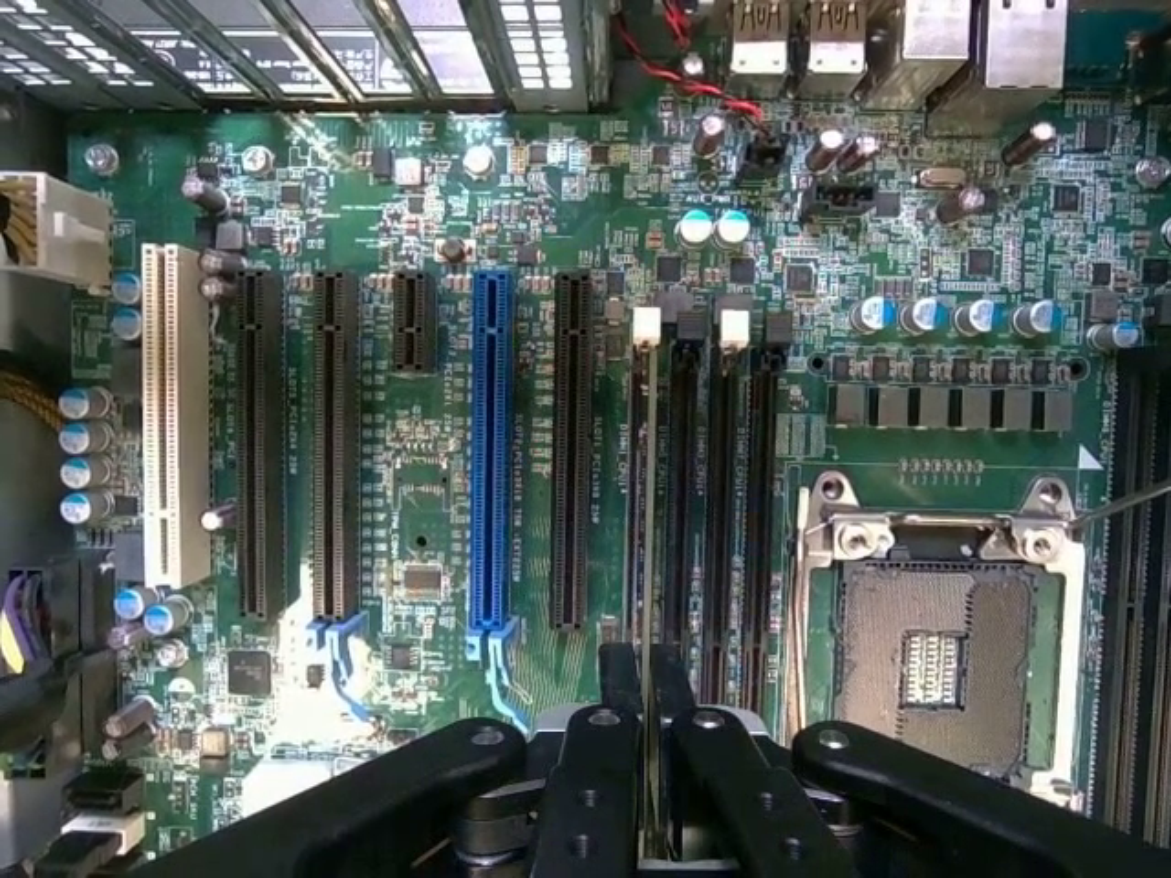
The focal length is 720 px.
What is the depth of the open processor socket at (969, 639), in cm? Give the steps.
Actual span: about 7.8 cm
Endpoints: (789, 635), (1082, 642)
Span in pixels = sqrt((1082 - 789)^2 + (642 - 635)^2) = 293 px
Depth = focal length * actual span / span in pixels = 720 * 7.8 / 293 = 19.2 cm
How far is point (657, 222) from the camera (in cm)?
18.6
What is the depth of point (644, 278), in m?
0.187
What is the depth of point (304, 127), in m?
0.188
